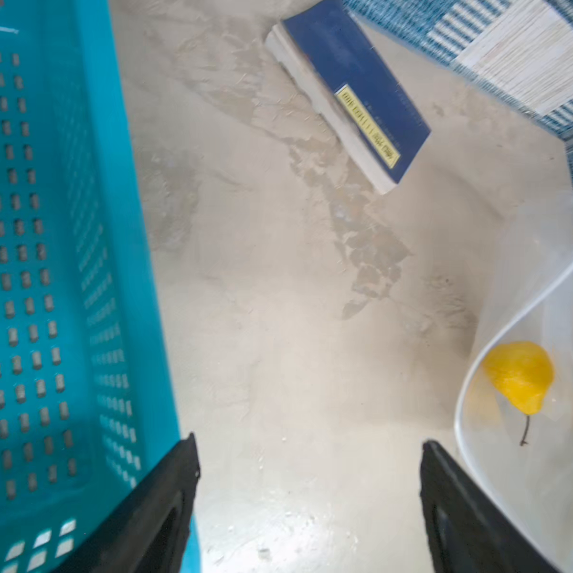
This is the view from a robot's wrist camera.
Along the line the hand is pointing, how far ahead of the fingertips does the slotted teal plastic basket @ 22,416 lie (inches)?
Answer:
2.7 in.
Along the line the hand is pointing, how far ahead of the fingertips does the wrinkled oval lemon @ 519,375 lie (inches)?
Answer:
6.9 in.
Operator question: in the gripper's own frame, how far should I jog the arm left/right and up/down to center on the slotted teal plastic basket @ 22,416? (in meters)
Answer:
Left: 0.158 m, down: 0.058 m.
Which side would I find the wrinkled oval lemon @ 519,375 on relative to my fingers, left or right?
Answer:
Right.
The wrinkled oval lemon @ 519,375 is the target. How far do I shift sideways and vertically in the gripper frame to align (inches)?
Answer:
Right: 8.2 in, down: 5.2 in.
